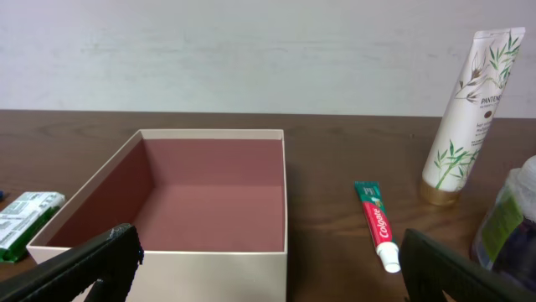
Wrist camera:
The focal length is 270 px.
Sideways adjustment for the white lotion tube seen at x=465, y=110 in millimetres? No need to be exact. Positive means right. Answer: 213
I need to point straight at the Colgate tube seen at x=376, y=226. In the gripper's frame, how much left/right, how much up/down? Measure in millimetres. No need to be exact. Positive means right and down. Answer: (123, 131)
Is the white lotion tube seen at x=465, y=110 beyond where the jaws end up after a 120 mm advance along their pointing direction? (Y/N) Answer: Y
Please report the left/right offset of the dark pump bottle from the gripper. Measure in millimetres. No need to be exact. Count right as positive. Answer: 208
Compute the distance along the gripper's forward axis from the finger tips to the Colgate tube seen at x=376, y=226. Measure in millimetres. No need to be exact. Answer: 168
